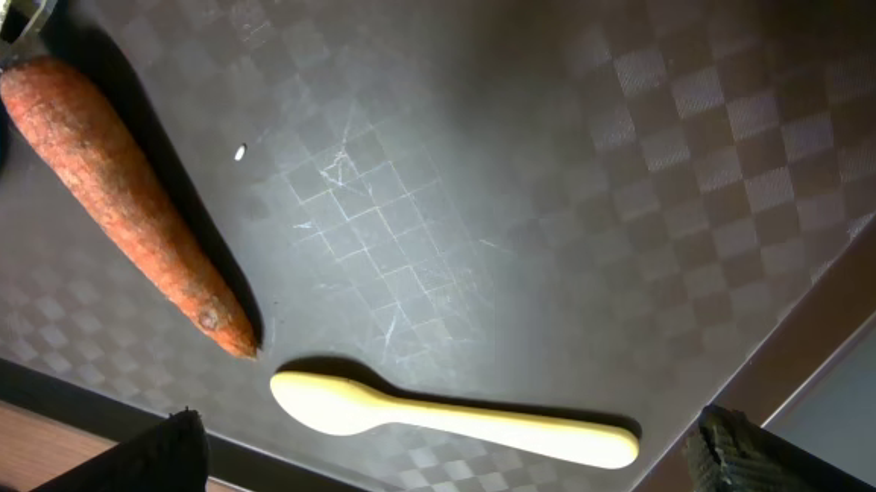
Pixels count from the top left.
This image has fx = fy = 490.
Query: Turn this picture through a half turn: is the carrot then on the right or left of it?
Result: right
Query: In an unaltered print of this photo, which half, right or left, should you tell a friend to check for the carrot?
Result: left
